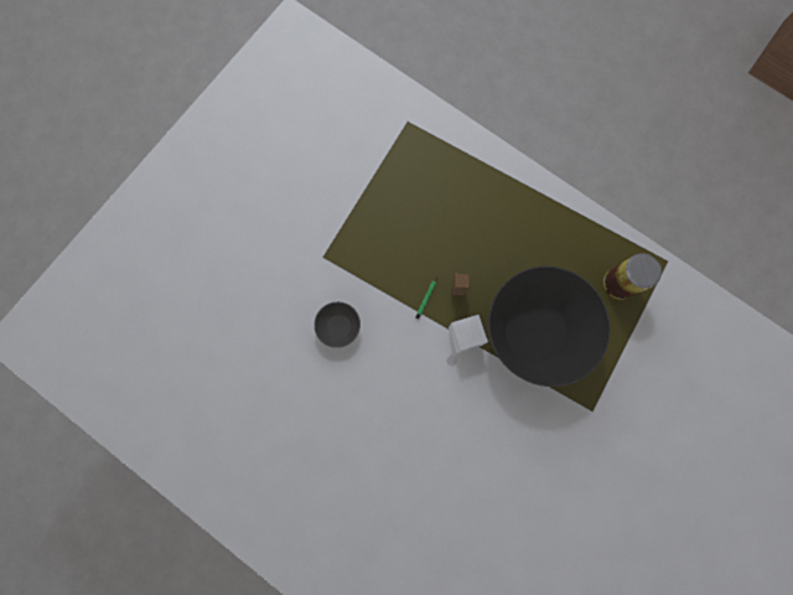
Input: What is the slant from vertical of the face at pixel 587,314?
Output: 27°
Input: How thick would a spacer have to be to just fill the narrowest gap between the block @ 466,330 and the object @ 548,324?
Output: 0.007 meters
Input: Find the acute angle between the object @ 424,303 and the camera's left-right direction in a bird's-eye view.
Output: 64°
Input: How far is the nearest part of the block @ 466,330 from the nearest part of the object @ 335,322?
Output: 0.176 meters
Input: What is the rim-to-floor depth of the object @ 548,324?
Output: 0.096 meters
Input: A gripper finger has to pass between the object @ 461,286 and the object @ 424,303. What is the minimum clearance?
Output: 0.031 meters
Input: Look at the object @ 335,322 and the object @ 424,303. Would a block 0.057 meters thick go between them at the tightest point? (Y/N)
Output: Y
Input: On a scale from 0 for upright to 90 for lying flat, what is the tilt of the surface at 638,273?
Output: 89°
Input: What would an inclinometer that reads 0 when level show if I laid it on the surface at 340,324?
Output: 0°
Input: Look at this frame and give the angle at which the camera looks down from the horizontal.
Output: 79°
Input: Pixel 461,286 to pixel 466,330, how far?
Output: 0.083 meters
